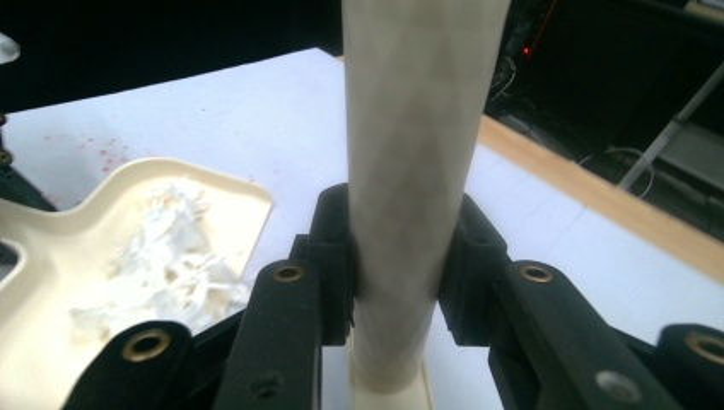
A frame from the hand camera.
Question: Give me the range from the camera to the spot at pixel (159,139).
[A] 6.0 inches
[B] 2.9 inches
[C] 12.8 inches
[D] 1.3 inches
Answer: C

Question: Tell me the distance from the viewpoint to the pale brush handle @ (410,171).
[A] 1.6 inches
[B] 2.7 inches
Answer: B

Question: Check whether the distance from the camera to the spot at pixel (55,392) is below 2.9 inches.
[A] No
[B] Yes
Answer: A

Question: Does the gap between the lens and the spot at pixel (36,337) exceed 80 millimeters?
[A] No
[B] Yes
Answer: B

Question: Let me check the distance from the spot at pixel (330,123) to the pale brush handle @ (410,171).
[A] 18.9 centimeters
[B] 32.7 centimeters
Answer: B

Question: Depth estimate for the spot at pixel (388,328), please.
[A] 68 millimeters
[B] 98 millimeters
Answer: B

